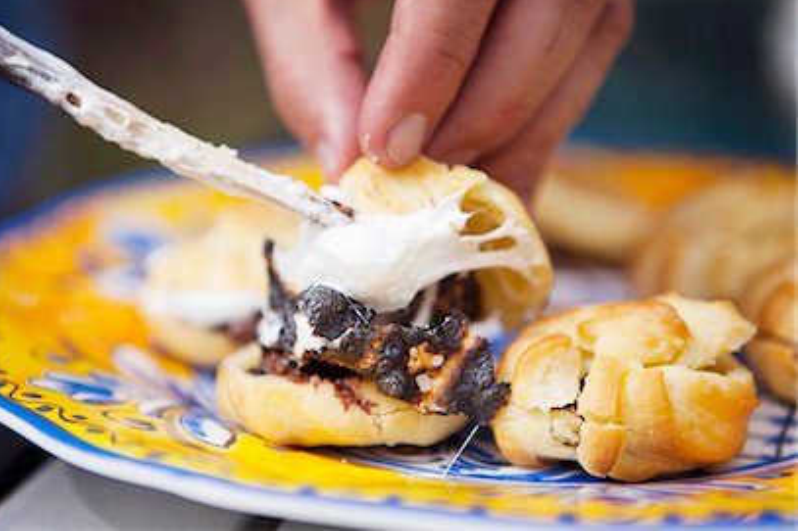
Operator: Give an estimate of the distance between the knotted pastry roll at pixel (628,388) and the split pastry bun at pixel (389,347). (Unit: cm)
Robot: 4.2 cm
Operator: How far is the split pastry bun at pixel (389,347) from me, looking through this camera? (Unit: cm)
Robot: 31.0 cm
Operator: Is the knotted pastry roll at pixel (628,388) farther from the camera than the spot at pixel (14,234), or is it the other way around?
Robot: the spot at pixel (14,234)
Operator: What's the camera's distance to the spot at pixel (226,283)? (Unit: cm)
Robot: 38.4 cm
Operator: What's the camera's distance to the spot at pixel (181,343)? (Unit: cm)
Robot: 37.9 cm
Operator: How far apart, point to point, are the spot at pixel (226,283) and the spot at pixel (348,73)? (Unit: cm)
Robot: 5.5 cm
